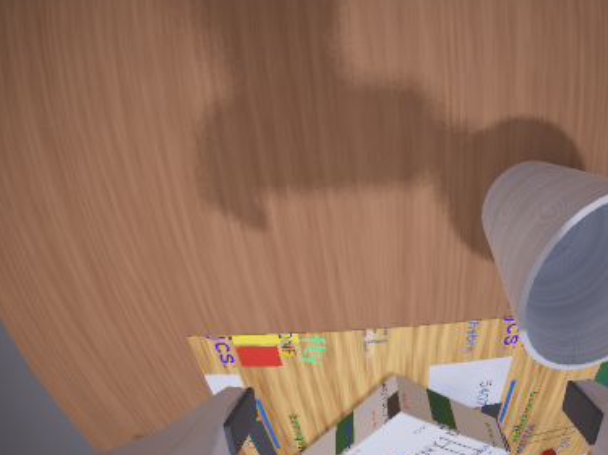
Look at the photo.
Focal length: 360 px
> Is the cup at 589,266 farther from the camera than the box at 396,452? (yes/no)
no
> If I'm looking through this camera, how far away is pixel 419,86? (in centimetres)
around 17.2 centimeters
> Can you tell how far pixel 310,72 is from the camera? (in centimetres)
around 17.6 centimeters
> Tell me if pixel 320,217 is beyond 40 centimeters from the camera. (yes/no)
no
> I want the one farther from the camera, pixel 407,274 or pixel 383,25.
pixel 407,274
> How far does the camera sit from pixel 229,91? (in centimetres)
around 18.5 centimeters
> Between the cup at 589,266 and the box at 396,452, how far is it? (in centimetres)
around 19.7 centimeters
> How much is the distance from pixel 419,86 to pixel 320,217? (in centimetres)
around 9.0 centimeters
